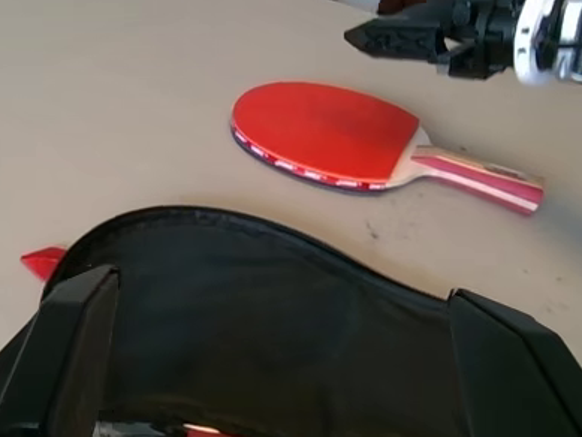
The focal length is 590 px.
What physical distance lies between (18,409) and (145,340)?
0.224m

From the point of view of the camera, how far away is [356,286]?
34.3cm

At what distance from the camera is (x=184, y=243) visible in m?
0.345

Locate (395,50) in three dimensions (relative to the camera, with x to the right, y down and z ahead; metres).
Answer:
(0.076, -0.124, 0.457)

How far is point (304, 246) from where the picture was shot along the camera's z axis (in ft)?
1.169

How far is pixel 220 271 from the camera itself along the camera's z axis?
0.334 meters

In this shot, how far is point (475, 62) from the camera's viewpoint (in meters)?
0.427

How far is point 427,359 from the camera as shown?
0.312 metres

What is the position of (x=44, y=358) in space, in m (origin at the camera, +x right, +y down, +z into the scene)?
(-0.037, 0.021, 0.085)

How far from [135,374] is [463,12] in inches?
12.53

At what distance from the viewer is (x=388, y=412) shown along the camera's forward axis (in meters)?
0.283

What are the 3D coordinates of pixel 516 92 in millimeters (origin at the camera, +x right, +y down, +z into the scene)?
(235, -132, 657)

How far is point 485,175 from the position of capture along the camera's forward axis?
18.73 inches

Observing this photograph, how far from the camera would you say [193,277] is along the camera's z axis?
329 mm
